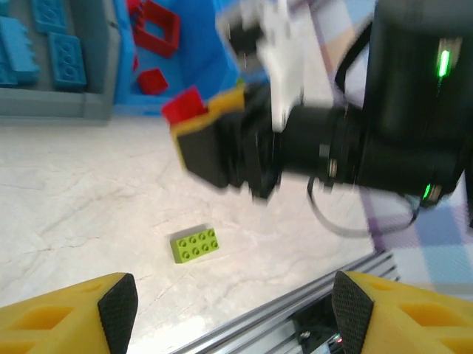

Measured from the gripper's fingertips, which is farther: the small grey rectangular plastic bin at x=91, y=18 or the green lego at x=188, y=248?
small grey rectangular plastic bin
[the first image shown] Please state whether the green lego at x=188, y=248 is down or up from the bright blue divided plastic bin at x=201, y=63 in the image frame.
down
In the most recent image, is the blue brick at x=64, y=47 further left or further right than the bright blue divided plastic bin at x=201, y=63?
left
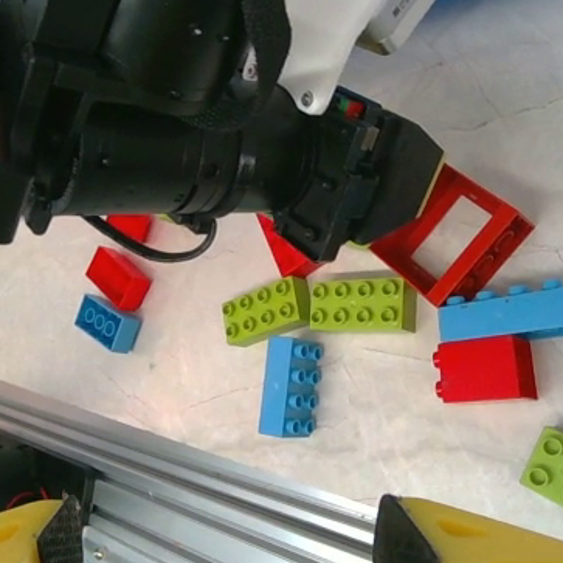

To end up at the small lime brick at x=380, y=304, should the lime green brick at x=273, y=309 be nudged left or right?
right
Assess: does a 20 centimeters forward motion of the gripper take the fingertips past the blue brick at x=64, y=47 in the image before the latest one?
nope
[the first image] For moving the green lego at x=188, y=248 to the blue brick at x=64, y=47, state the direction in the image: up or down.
up
